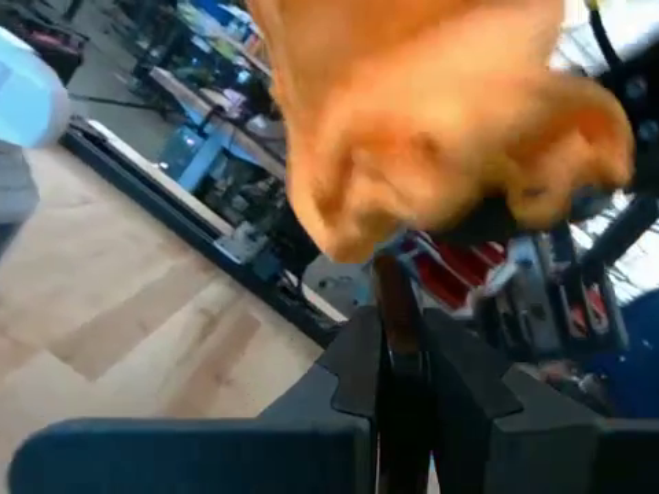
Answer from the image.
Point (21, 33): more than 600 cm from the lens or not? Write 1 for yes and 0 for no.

0

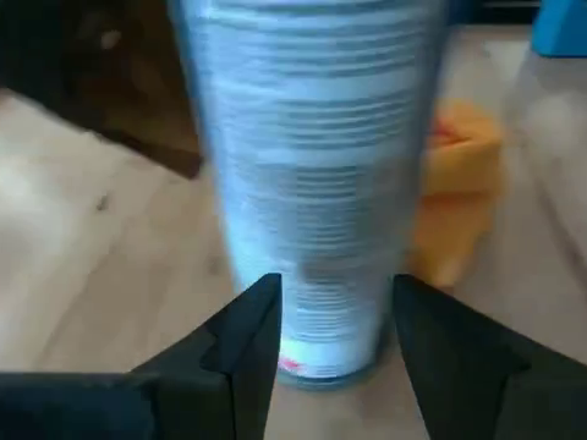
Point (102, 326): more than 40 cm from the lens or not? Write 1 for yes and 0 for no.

0

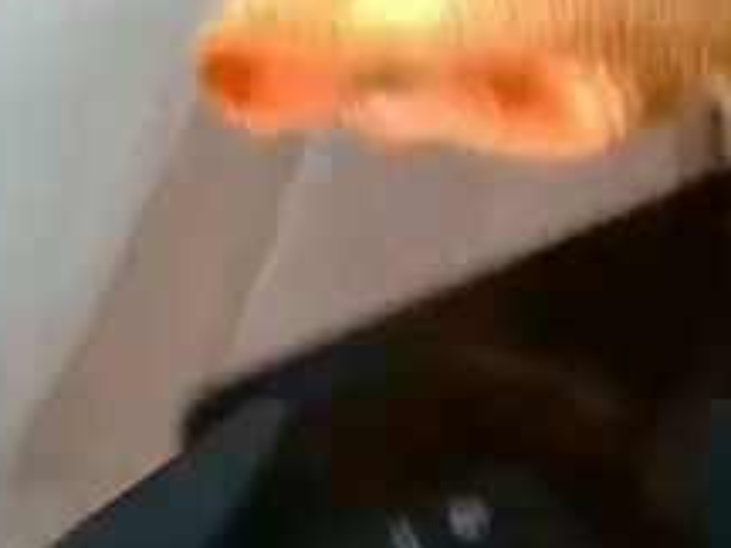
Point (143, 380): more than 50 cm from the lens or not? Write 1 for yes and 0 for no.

0

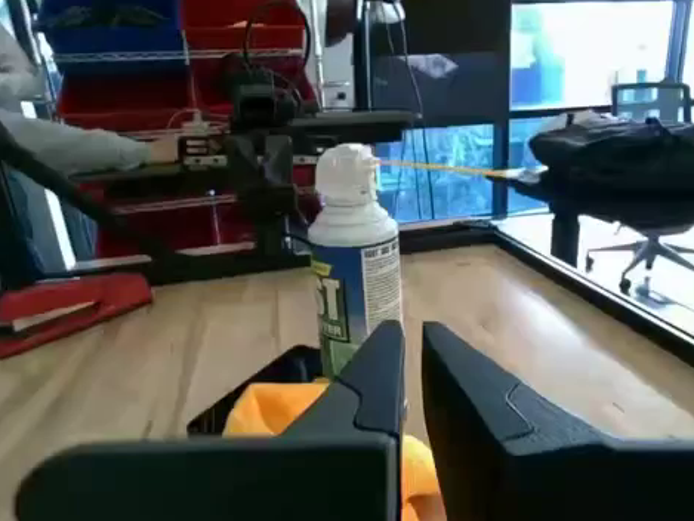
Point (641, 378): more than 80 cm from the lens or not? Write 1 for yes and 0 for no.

0

